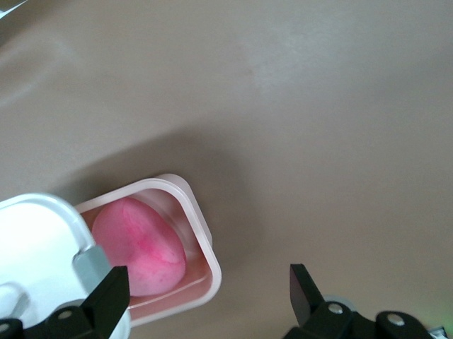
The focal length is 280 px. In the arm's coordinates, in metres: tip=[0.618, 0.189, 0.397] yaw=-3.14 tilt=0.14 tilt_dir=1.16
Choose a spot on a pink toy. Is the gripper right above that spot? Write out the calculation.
Pink toy: at (136, 239)
Spot straight below the gripper: (231, 153)
Gap right in the image ≈ -0.156 m
Gap up in the image ≈ -0.124 m
Image right, in the arm's axes = (cos(yaw), sin(yaw)) = (cos(-3.14), sin(-3.14)) = (-1.000, -0.002)
Image up, in the arm's axes = (-sin(yaw), cos(yaw)) = (0.002, -1.000)
Move = gap right · image right + gap up · image up = -0.156 · (-1.000, -0.002) + (-0.124) · (0.002, -1.000) = (0.156, 0.124) m
Target = tip + move = (0.618, 0.189) + (0.156, 0.124) = (0.774, 0.313) m
Length of the move = √(0.156² + 0.124²) = 0.199 m
Lined up (within 0.02 m)? 0.199 ≥ 0.02, so no
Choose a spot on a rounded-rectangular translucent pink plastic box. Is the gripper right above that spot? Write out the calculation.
Rounded-rectangular translucent pink plastic box: at (200, 271)
Spot straight below the gripper: (231, 153)
Gap right in the image ≈ -0.056 m
Gap up in the image ≈ -0.212 m
Image right, in the arm's axes = (cos(yaw), sin(yaw)) = (cos(-3.14), sin(-3.14)) = (-1.000, -0.002)
Image up, in the arm's axes = (-sin(yaw), cos(yaw)) = (0.002, -1.000)
Move = gap right · image right + gap up · image up = -0.056 · (-1.000, -0.002) + (-0.212) · (0.002, -1.000) = (0.056, 0.212) m
Target = tip + move = (0.618, 0.189) + (0.056, 0.212) = (0.674, 0.401) m
Length of the move = √(0.056² + 0.212²) = 0.219 m
Lined up (within 0.02 m)? 0.219 ≥ 0.02, so no
